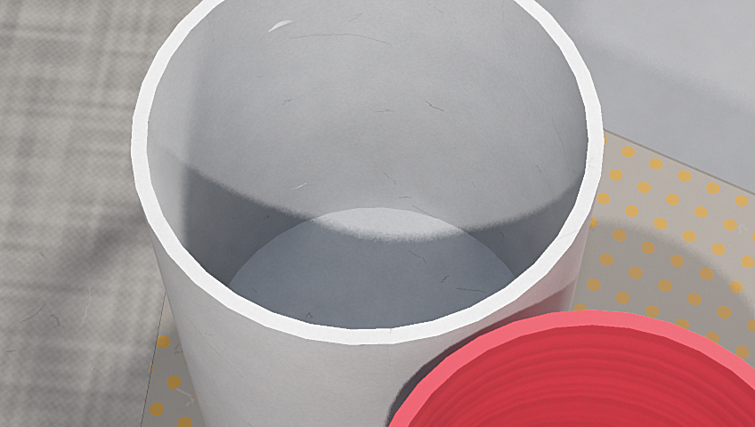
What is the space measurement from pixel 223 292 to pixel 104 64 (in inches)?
6.91

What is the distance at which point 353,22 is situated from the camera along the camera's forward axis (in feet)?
1.139

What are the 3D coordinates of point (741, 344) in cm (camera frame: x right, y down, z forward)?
(9.3, 3.4, 40.5)

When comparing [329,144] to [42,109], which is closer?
[329,144]

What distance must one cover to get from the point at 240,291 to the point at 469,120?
8.1cm

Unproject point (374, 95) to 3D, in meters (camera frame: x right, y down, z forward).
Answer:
(-0.001, -0.028, 0.373)

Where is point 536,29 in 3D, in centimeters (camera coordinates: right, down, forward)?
(3.2, -3.7, 32.1)

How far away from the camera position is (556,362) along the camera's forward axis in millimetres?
294

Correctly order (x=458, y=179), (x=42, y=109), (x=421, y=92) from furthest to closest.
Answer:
(x=42, y=109), (x=458, y=179), (x=421, y=92)

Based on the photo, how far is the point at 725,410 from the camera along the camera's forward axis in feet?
0.948

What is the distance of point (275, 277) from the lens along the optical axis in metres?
0.411

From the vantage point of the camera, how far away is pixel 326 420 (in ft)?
1.044

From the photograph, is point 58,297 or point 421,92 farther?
point 58,297

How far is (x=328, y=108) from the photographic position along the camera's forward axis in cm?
37.6

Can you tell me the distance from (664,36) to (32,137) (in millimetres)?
948

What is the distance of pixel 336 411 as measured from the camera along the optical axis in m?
0.313

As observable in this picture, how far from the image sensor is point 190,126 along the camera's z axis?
0.340 meters

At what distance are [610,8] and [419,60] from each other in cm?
99.9

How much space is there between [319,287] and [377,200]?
28 millimetres

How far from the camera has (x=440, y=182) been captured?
0.402 meters

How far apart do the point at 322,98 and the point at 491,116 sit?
40 mm

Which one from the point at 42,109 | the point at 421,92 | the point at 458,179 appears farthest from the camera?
the point at 42,109

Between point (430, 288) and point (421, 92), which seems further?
point (430, 288)
